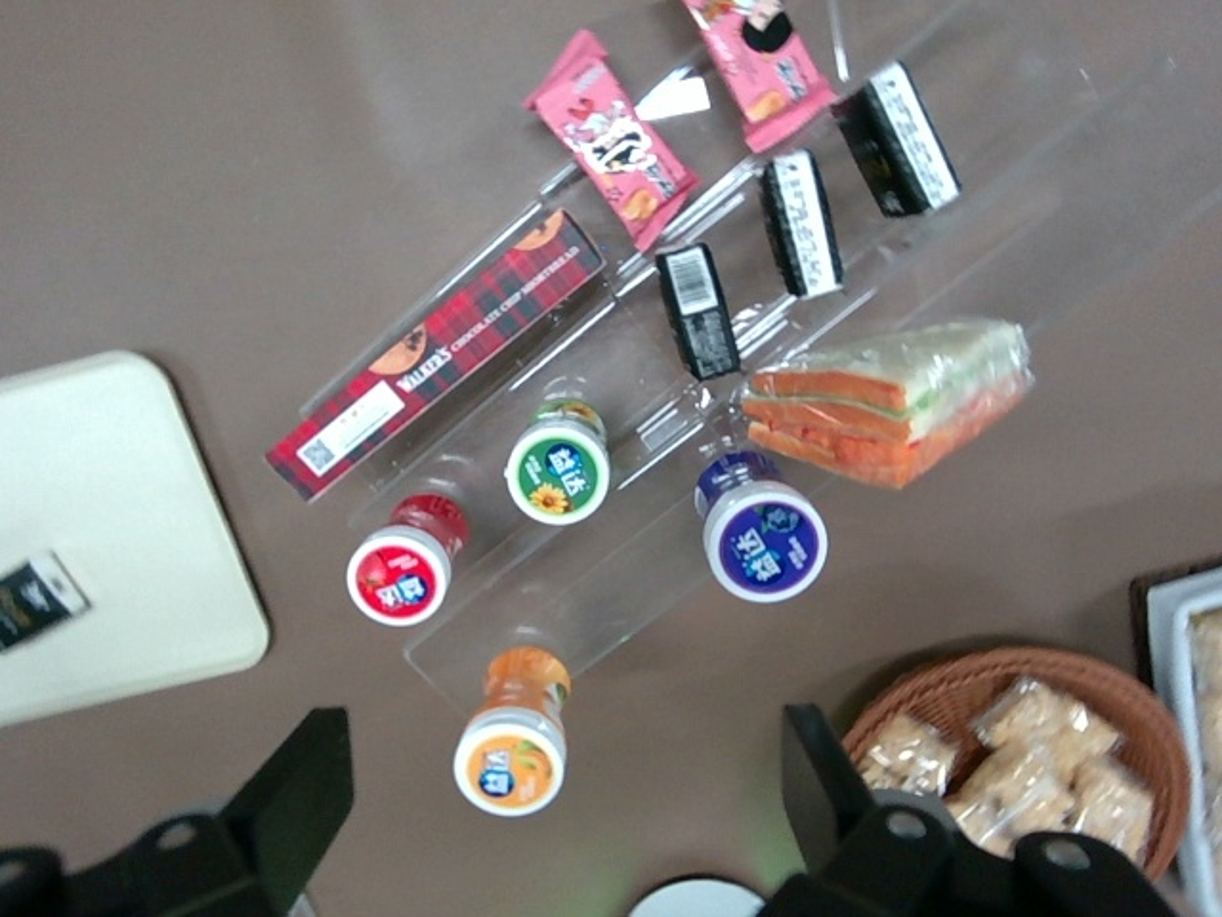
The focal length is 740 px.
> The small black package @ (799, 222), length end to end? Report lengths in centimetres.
7.3
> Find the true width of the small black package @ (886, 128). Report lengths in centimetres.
4.6
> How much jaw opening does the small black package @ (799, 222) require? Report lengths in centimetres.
3.3
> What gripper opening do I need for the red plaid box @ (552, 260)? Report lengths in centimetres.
4.1
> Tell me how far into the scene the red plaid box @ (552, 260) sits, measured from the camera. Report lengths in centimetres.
41.9
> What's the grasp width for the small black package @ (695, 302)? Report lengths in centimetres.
3.2
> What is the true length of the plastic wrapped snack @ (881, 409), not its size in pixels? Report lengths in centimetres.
14.0
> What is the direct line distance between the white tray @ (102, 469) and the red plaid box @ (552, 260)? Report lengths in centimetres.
40.9
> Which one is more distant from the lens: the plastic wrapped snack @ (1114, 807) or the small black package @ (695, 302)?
plastic wrapped snack
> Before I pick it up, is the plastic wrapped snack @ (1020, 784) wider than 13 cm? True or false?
False.
